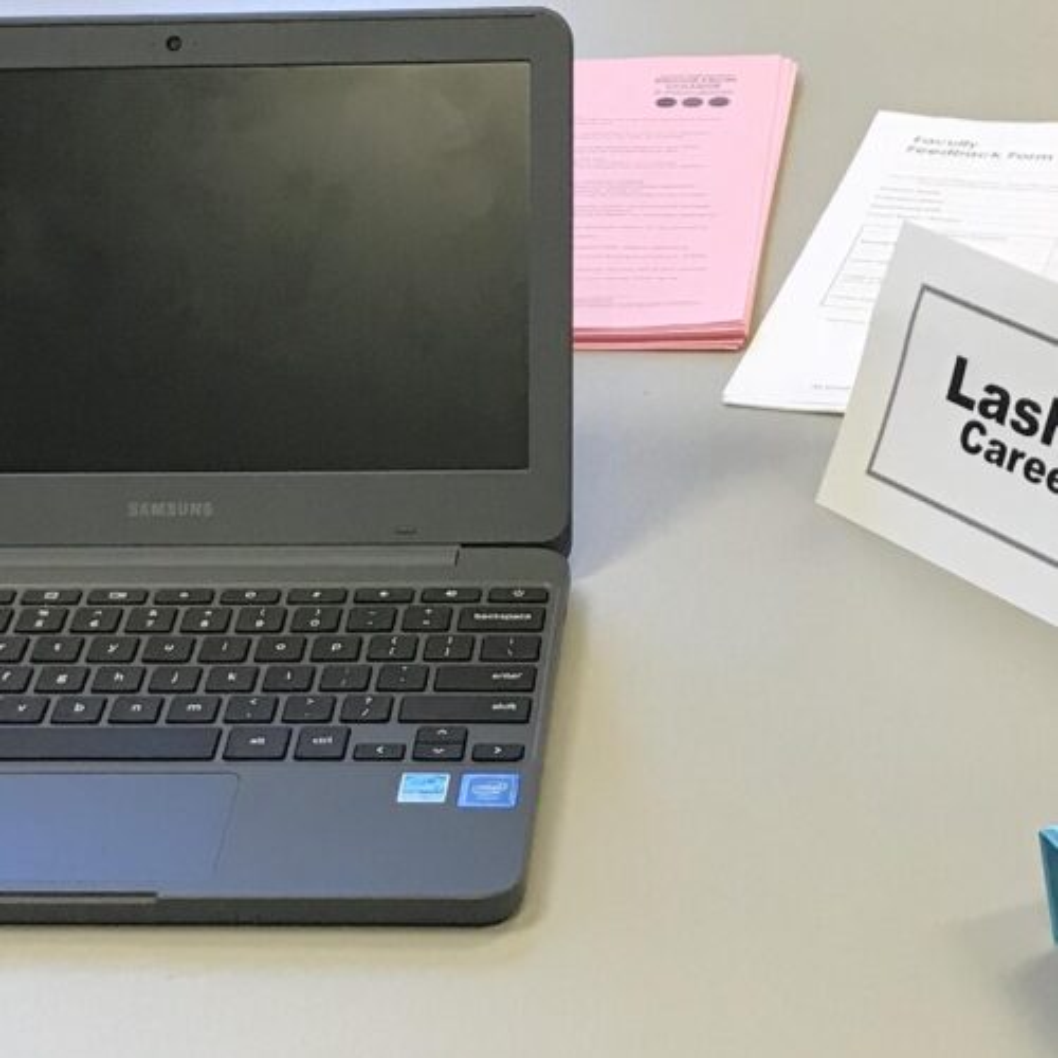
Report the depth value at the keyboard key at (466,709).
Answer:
In this image, the depth of the keyboard key at (466,709) is roughly 884 mm.
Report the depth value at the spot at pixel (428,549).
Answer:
In this image, the depth of the spot at pixel (428,549) is roughly 955 mm.
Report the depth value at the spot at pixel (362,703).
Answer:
In this image, the depth of the spot at pixel (362,703) is roughly 889 mm.
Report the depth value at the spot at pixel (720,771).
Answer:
In this image, the depth of the spot at pixel (720,771) is roughly 880 mm.
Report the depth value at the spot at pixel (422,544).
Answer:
In this image, the depth of the spot at pixel (422,544) is roughly 956 mm.
